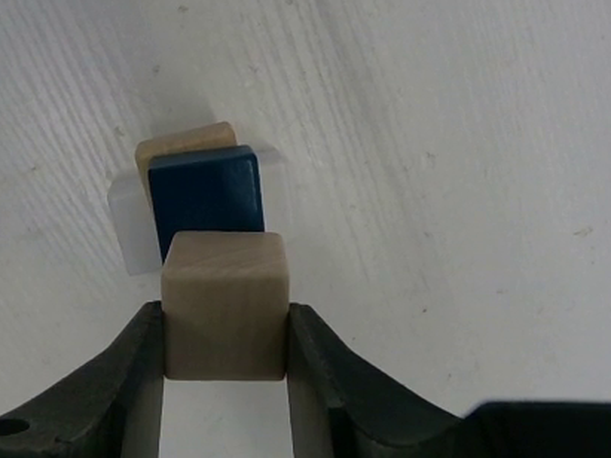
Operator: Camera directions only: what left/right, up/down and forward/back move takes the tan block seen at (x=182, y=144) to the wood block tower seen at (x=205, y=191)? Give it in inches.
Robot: 0.3 to the right, 0.6 down, 0.6 back
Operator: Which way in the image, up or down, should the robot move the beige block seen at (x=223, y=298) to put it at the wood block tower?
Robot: up
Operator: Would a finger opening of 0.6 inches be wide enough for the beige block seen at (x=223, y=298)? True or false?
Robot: False
